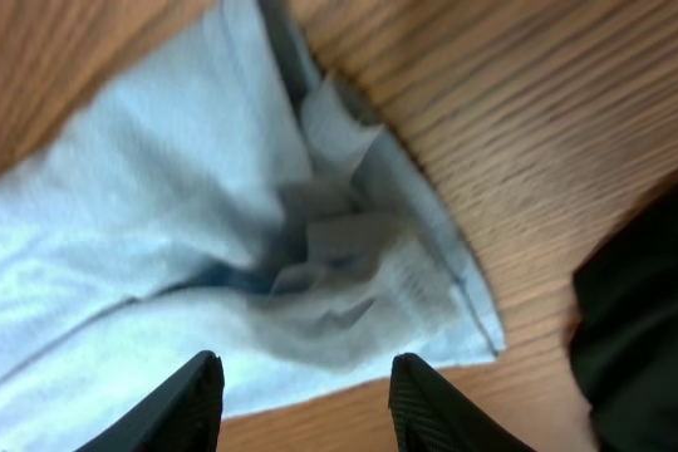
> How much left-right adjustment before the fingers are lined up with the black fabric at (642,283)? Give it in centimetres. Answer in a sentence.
With respect to the gripper tips, the lateral displacement of the black fabric at (642,283) is 11.0 centimetres to the right.
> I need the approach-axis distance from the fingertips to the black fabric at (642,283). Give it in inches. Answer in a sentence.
In the pointing direction, the distance still to close between the jaws and the black fabric at (642,283) is 1.6 inches.
